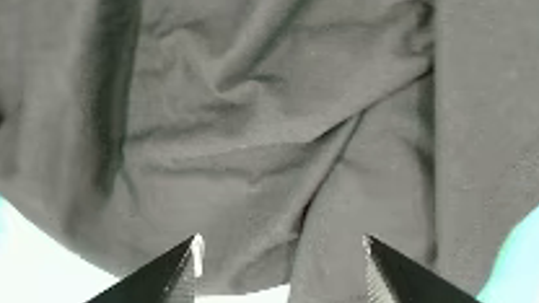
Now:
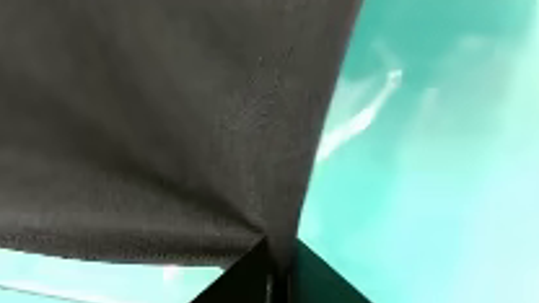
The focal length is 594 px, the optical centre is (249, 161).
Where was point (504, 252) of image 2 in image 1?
out of view
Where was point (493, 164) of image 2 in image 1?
out of view
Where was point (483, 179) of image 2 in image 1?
out of view
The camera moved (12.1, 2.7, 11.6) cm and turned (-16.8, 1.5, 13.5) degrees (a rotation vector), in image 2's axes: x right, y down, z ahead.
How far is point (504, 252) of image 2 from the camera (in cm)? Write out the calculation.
Same point in image 1: out of view, so can't triangulate
Depth ≈ 26.1 cm
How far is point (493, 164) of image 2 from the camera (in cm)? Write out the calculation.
Same point in image 1: out of view, so can't triangulate
Depth ≈ 24.1 cm
